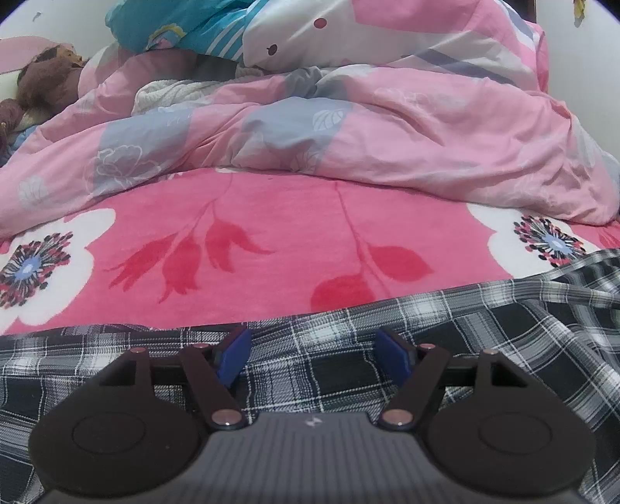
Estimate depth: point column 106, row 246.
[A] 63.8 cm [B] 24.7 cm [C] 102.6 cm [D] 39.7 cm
B
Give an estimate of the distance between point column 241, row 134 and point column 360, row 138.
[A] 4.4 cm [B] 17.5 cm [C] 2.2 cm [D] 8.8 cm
B
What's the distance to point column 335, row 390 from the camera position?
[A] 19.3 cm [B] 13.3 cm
B
